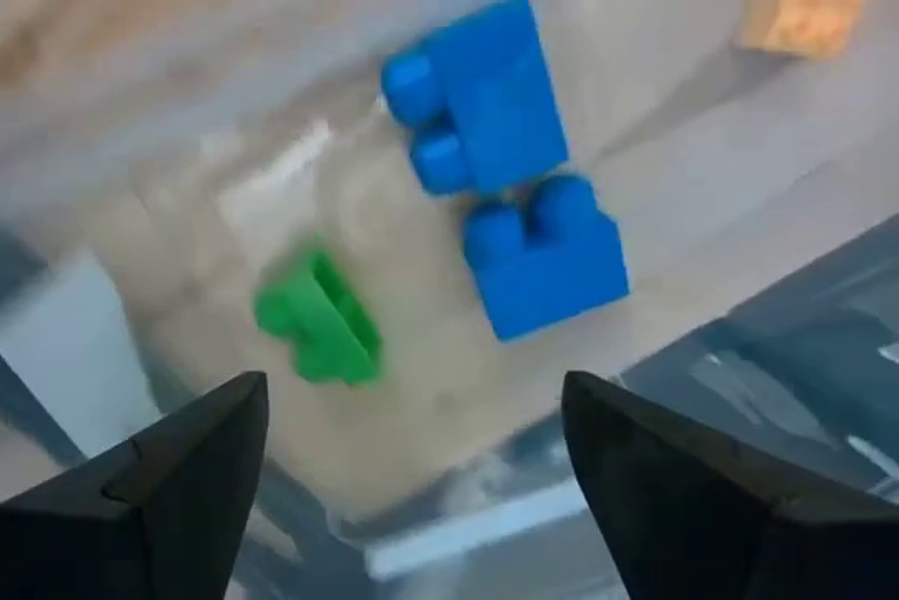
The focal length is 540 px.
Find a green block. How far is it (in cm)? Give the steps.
Location: (310, 314)
Endpoints: (279, 274), (365, 381)
Size in the image = sqrt((365 - 279)^2 + (381 - 274)^2) = 137 px
Real size ≈ 6.4 cm
Depth = focal length * real size / size in the image = 540 * 6.4 / 137 = 25.2 cm
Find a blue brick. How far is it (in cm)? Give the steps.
Location: (543, 255)
Endpoints: (477, 280), (615, 226)
Size in the image = sqrt((615 - 477)^2 + (280 - 226)^2) = 148 px
Real size ≈ 6.4 cm
Depth = focal length * real size / size in the image = 540 * 6.4 / 148 = 23.4 cm
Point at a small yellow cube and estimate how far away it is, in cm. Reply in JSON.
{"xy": [803, 27], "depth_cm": 20.8}
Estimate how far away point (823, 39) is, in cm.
20.9
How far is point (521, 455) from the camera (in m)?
0.338
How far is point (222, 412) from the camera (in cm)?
8.4
